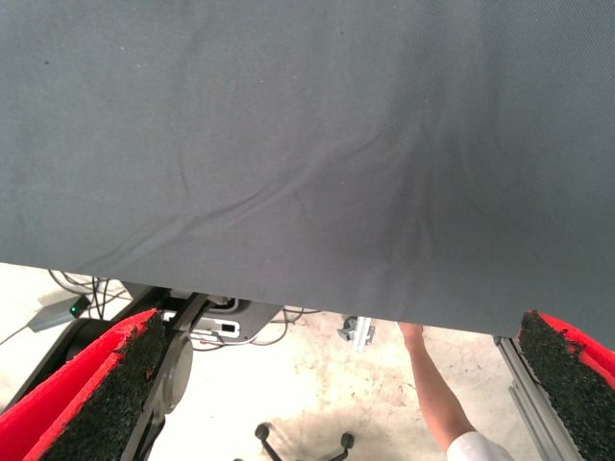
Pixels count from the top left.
**Question:** camera to the surface at (527,248) distance pls
Measure in inches. Return JSON.
**Answer:** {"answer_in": 10.2}

**Question:** Please determine whether the surface at (341,286) is closer to the camera than the surface at (47,67). Return JSON.
**Answer:** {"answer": false}

**Question:** Of the surface at (139,255) and the surface at (383,46), which sits deeper in the scene? Return JSON.
**Answer:** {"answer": "surface at (139,255)"}

**Question:** Depth ordering question: the surface at (456,122) in front of the surface at (213,287) relative to the camera? Return JSON.
**Answer:** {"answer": true}

